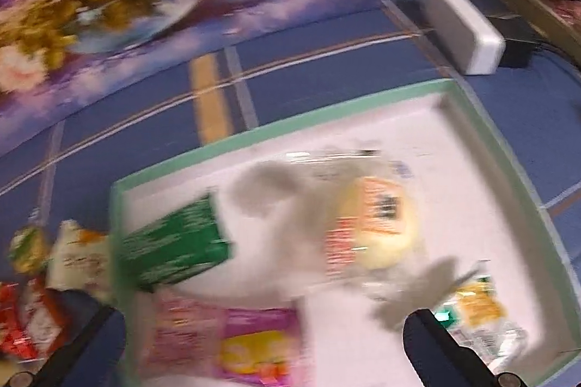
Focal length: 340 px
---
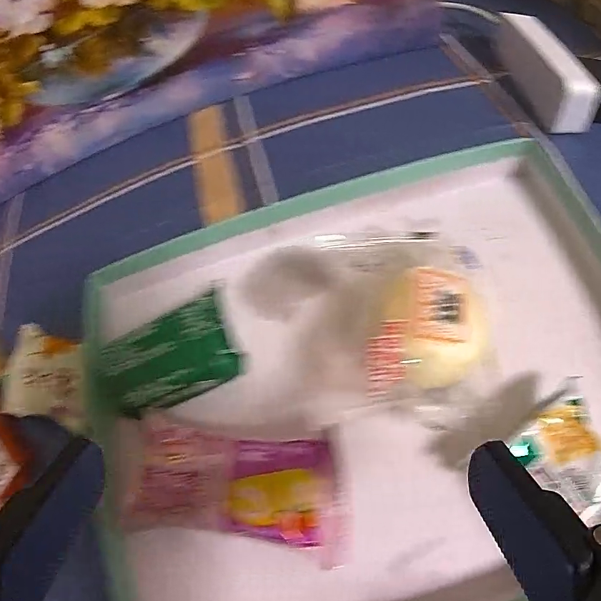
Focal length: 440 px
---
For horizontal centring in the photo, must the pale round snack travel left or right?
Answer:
left
